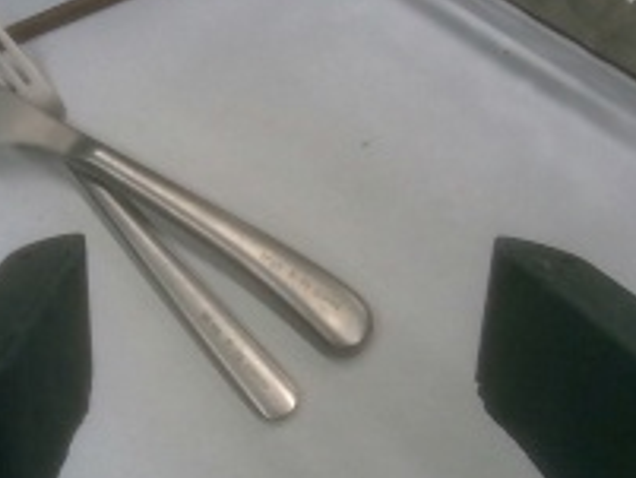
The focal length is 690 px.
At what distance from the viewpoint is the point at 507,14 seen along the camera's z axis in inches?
10.23

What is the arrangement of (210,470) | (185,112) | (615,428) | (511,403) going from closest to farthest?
(615,428) < (511,403) < (210,470) < (185,112)

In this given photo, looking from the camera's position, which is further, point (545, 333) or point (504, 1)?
point (504, 1)

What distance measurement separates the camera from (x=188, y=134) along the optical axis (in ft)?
0.783

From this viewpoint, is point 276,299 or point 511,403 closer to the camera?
point 511,403

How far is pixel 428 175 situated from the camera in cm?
22.9

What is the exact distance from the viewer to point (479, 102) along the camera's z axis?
0.243 meters

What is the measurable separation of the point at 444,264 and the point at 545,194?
0.133 ft

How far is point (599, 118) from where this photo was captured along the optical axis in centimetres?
23.9

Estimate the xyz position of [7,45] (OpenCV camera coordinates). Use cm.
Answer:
(-12.3, -7.7, 25.7)

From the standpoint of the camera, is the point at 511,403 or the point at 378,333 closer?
the point at 511,403

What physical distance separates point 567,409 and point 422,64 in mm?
185

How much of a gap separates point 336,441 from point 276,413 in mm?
18

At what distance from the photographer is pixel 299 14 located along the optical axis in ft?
0.868

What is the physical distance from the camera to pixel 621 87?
24.4cm

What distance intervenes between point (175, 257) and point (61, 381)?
0.428ft

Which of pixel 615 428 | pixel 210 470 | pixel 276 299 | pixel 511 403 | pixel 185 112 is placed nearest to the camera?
pixel 615 428

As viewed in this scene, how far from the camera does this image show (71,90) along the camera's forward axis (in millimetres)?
249

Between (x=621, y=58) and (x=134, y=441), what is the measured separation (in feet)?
0.646

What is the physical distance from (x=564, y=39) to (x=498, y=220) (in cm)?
7.8

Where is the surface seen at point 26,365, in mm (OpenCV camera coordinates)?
(-32, 14, 72)

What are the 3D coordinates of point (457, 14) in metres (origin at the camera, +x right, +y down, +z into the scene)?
(0.050, -0.083, 0.262)

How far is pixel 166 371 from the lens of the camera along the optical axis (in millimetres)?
199
